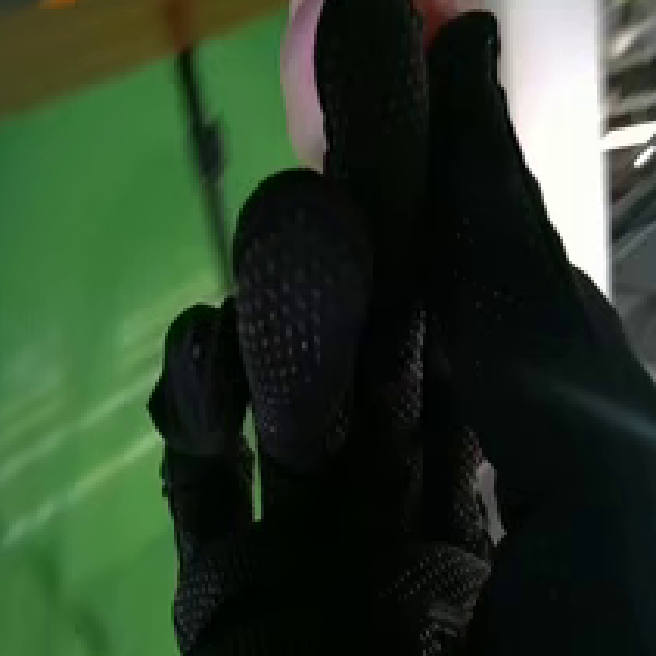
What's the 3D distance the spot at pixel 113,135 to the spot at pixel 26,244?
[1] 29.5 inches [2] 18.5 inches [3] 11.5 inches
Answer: [3]
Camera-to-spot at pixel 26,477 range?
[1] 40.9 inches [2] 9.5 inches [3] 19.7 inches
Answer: [1]
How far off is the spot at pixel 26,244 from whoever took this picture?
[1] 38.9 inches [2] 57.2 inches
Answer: [1]
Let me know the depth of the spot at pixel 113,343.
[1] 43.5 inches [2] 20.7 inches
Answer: [1]
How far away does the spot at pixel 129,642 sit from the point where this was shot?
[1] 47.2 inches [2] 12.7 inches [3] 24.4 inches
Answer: [1]
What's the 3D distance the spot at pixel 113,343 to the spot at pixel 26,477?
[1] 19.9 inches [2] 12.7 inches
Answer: [2]
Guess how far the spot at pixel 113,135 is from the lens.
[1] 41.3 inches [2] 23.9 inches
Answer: [1]
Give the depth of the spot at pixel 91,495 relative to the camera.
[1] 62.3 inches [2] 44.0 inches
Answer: [2]
